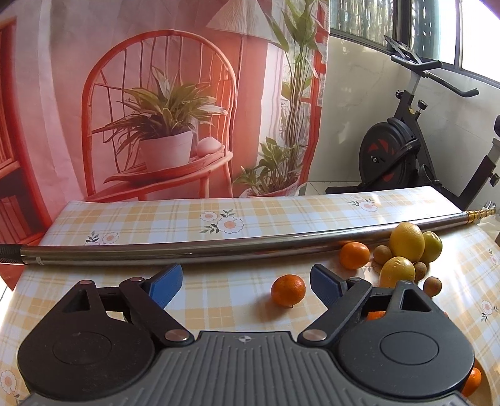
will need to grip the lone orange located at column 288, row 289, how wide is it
about 0.036 m
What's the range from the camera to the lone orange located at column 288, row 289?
about 0.215 m
